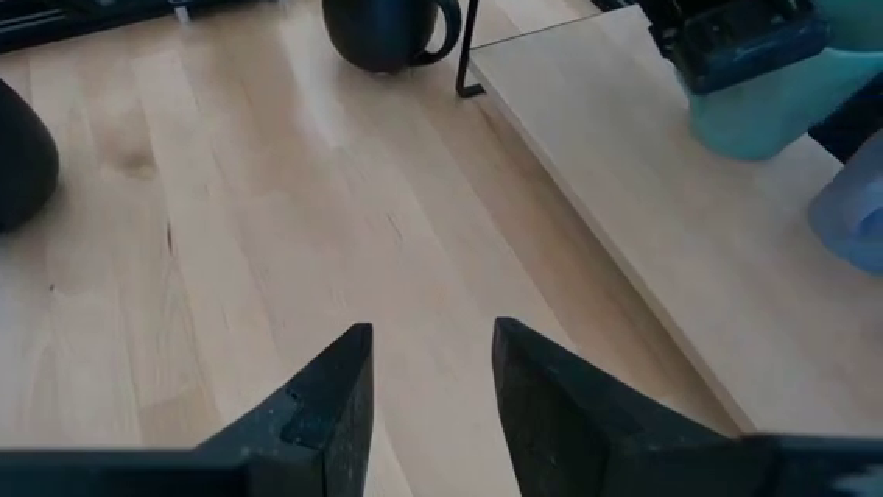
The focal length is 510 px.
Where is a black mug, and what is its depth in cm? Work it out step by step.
Location: (379, 14)
Endpoints: (327, 28), (460, 28)
Size in the image = 460 - 327 = 133 px
Real size ~ 11.7 cm
Distance from the camera = focal length * real size / size in the image = 510 * 11.7 / 133 = 44.9 cm
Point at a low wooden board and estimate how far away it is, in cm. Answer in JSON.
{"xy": [770, 312], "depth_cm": 31.2}
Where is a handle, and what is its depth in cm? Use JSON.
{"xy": [435, 58], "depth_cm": 45.7}
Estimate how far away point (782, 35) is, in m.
0.233
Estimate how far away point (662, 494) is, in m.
0.052
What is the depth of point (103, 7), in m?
0.499
